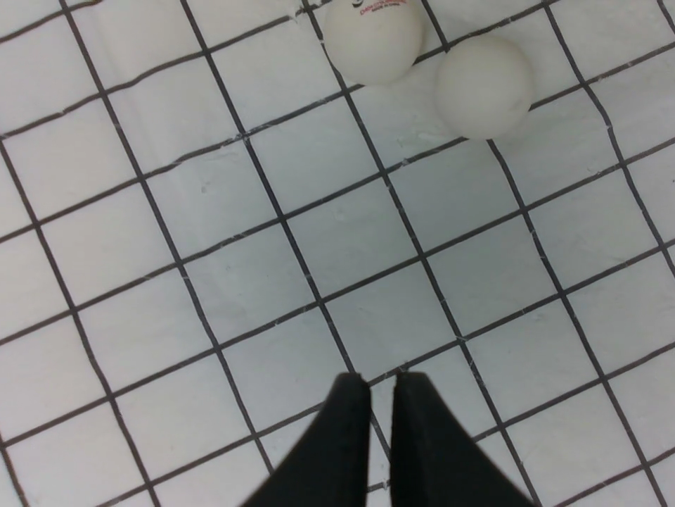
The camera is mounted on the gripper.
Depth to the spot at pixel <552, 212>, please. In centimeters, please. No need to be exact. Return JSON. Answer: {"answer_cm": 27}
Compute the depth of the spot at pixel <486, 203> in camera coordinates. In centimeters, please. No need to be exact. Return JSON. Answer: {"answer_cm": 27}
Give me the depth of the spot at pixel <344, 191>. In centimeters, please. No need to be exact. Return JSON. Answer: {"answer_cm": 27}
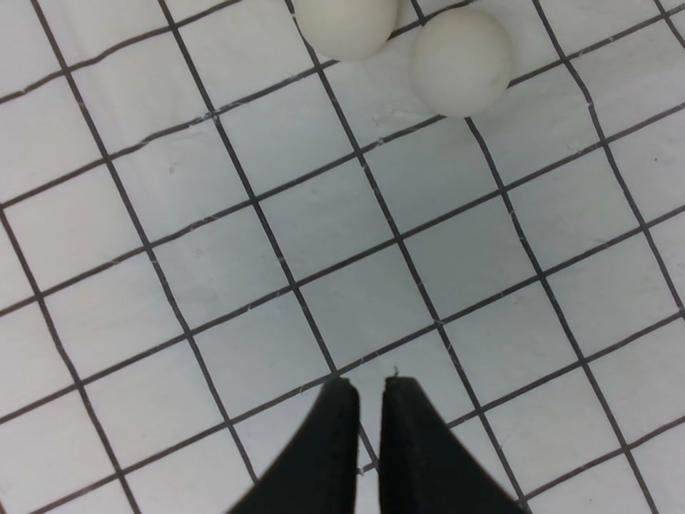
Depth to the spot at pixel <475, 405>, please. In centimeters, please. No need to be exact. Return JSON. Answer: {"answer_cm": 26}
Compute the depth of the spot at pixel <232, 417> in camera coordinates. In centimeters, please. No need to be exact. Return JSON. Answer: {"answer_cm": 26}
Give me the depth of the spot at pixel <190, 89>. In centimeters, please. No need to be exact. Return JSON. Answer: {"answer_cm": 27}
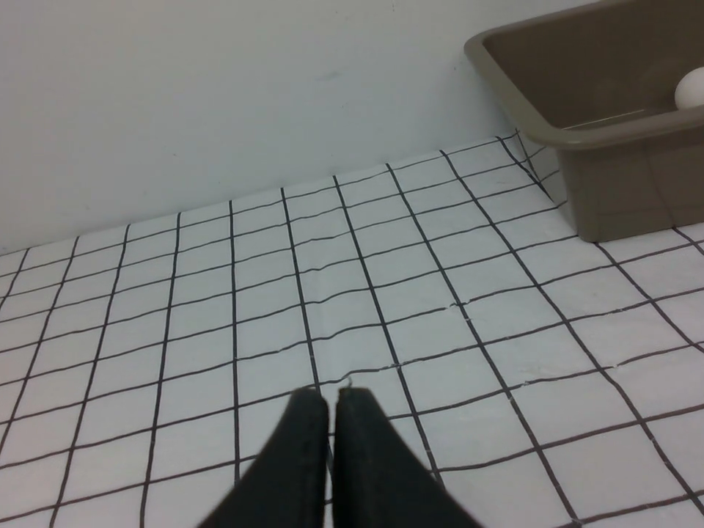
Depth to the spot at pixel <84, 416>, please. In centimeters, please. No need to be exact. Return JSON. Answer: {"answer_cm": 38}
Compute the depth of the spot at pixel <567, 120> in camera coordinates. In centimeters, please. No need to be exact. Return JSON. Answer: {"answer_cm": 55}
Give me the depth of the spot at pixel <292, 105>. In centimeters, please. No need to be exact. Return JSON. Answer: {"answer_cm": 54}
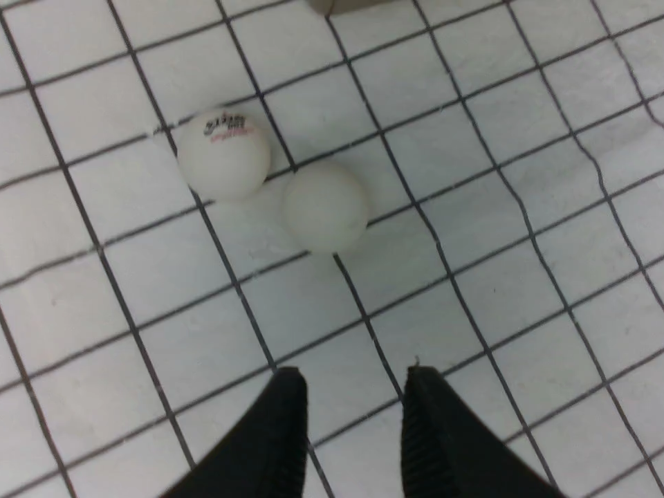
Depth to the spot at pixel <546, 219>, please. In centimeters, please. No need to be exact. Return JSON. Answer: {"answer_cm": 31}
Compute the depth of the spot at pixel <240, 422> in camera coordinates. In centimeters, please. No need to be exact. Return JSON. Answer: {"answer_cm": 9}
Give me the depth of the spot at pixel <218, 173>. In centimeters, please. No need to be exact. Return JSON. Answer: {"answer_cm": 26}
